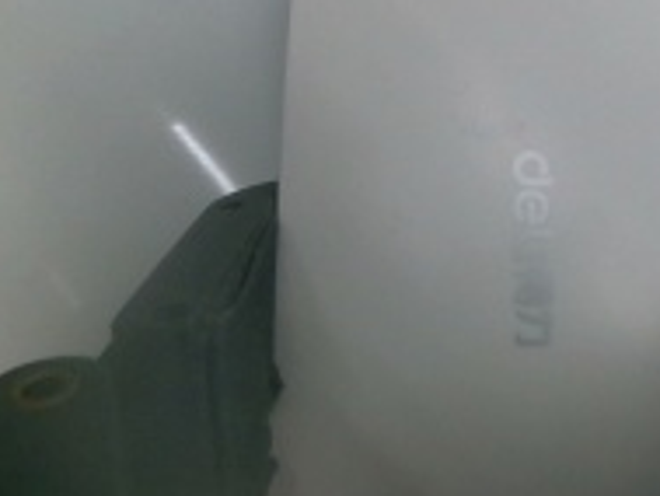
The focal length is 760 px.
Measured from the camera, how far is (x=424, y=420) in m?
0.09

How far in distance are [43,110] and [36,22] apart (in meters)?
0.01

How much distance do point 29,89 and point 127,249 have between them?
0.03 m

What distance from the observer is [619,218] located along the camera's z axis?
0.08 m

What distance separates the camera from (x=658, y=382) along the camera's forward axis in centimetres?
8.0

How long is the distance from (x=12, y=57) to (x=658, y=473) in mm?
116

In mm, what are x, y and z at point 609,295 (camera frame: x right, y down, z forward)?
(31, 5, 82)

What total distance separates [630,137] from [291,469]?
0.05 metres

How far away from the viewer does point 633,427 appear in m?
0.08

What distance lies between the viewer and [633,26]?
86mm

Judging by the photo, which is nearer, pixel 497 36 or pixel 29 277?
pixel 497 36

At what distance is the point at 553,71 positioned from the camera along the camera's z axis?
86mm

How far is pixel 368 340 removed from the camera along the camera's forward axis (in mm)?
87

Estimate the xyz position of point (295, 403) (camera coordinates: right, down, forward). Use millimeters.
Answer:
(-4, 17, 89)

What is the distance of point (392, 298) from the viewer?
8.6 cm

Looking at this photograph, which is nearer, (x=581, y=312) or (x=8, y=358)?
(x=581, y=312)
